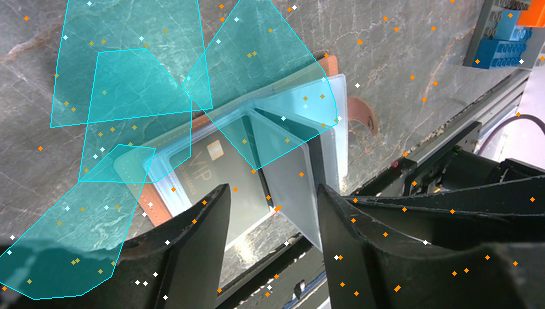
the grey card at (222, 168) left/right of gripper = left
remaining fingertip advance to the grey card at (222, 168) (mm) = 23
